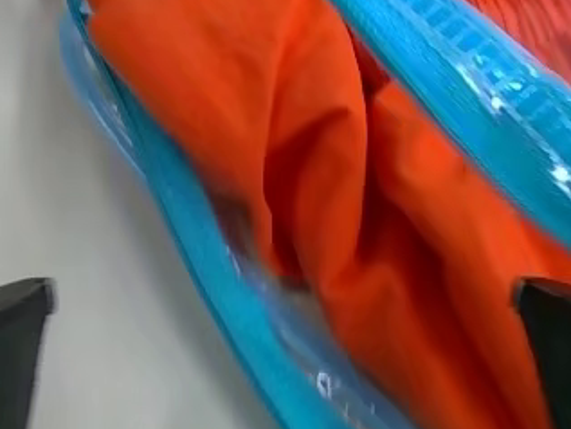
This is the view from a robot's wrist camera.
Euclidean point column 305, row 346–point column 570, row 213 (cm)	6.7
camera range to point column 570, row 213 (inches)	3.6
